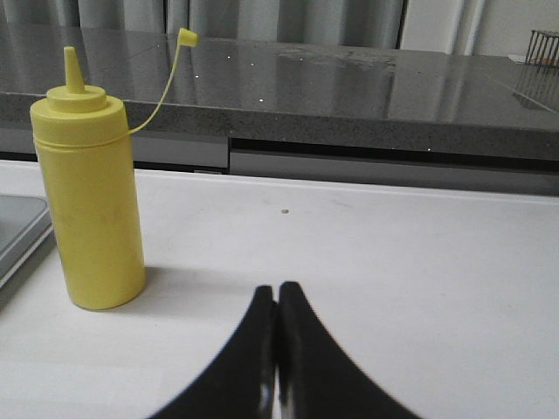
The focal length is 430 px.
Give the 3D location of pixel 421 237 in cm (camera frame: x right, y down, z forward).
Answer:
(16.0, 4.3, 47.8)

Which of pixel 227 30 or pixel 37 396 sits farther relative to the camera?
pixel 227 30

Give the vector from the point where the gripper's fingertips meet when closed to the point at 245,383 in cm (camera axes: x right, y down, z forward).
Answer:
(-0.8, -0.2, -4.7)

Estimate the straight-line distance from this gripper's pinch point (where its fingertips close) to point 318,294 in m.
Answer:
0.277

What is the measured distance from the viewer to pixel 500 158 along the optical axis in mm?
576

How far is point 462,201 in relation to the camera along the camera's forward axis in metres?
0.562

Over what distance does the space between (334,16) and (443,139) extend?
0.662m

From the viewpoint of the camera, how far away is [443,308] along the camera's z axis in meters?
0.378

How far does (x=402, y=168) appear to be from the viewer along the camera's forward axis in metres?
0.588

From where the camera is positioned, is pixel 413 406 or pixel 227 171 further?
pixel 227 171

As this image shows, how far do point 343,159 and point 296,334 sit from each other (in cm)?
52.3

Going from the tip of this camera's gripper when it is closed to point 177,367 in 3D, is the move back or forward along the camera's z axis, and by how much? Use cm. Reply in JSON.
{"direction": "forward", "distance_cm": 19.2}

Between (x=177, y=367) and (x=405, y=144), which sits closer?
(x=177, y=367)

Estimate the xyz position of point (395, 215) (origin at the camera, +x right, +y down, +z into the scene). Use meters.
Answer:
(0.143, 0.019, 0.521)

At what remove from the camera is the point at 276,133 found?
1.830 feet

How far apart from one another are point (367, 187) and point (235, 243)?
8.76 inches

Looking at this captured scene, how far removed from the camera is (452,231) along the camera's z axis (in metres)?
0.493

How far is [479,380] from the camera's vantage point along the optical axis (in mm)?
312

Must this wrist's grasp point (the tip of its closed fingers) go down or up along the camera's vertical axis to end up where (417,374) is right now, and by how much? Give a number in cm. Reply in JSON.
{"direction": "down", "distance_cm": 9.5}

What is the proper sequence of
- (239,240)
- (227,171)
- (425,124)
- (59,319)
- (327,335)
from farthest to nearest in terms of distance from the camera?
(227,171)
(425,124)
(239,240)
(59,319)
(327,335)

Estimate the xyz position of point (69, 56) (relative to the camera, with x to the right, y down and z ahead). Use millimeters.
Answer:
(-138, -95, 288)

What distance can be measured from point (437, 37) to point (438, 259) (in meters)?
0.814

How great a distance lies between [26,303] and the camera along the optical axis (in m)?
0.356

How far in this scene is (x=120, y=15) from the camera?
1108 millimetres

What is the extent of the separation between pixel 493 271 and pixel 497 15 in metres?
0.852

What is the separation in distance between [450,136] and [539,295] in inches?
8.82

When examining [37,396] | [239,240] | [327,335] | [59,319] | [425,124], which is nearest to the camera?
[327,335]
